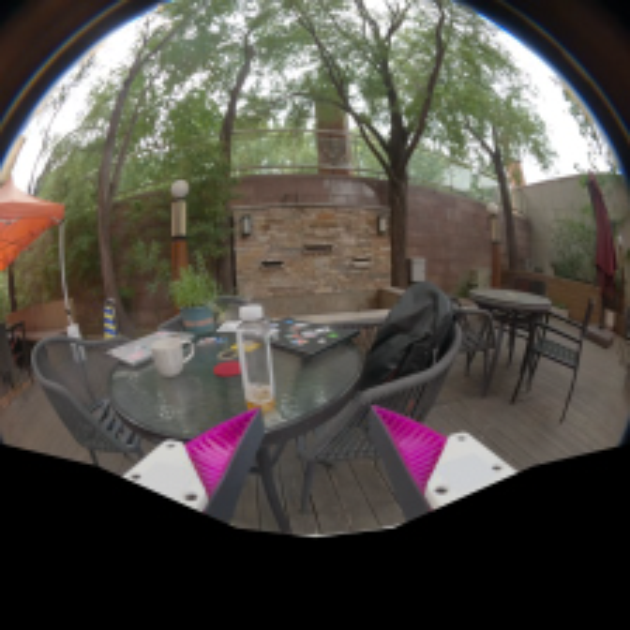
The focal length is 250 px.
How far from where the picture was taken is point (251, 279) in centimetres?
361.2

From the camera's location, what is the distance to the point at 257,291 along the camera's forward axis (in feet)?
12.031

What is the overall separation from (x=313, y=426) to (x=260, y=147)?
164.07 inches

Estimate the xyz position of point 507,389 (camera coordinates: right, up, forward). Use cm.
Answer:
(161.9, -64.5, 151.8)

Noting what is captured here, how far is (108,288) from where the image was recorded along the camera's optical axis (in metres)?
2.679

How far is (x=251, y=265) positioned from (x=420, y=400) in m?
3.331

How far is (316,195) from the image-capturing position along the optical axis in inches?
143.08

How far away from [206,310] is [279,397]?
0.583 metres

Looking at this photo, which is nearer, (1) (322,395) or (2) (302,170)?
(1) (322,395)

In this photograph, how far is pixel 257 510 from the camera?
770 mm

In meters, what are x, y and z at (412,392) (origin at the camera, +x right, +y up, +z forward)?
(0.264, -0.218, 0.619)

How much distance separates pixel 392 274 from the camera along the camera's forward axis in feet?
13.481

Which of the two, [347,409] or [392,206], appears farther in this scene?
[392,206]

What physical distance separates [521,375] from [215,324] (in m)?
2.067

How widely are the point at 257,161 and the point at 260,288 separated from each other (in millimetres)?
2082

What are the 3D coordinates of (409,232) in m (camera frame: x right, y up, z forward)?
(1.703, 1.494, 4.124)

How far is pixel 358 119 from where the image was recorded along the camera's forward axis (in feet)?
10.310

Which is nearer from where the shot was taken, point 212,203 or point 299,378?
point 299,378

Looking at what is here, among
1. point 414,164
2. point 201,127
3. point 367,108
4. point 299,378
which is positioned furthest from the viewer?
point 414,164

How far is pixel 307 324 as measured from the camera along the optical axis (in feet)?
3.028

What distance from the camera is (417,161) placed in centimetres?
381.4

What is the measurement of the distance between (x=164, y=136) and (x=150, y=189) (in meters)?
0.929

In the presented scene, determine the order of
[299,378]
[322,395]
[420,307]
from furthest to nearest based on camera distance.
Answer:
[420,307] → [299,378] → [322,395]
